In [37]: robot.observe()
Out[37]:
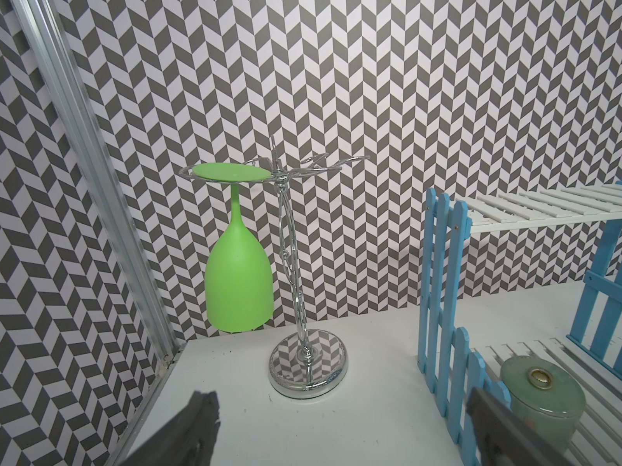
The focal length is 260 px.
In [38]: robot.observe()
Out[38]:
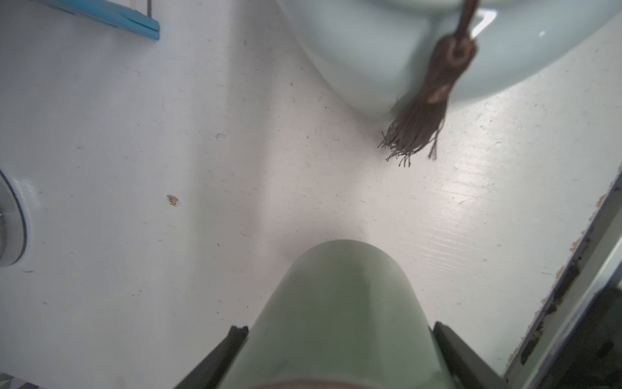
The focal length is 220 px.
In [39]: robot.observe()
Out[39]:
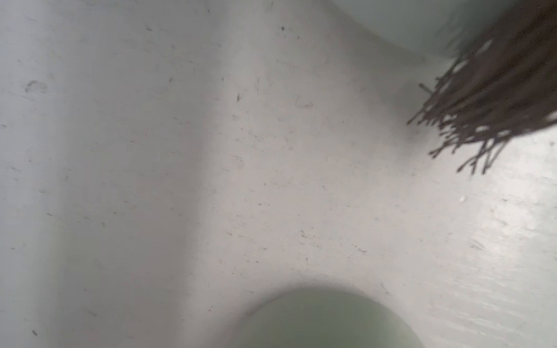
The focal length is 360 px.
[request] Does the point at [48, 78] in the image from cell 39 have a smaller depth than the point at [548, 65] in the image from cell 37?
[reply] yes
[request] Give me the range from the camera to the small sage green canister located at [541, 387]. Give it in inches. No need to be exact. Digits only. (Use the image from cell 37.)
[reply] 11
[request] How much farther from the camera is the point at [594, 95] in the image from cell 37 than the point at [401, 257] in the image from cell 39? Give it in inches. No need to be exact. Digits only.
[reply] 15
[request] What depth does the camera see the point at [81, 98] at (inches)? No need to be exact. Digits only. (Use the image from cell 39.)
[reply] 5
